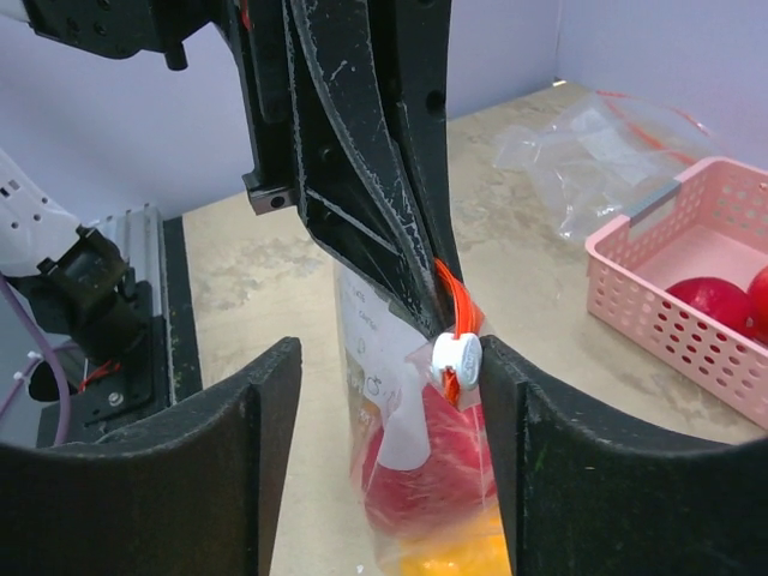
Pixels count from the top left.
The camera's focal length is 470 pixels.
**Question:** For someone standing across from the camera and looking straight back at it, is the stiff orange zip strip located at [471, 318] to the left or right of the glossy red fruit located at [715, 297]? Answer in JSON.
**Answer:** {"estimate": "right"}

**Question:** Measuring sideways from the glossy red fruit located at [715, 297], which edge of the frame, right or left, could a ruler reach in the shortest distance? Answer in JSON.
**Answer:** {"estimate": "right"}

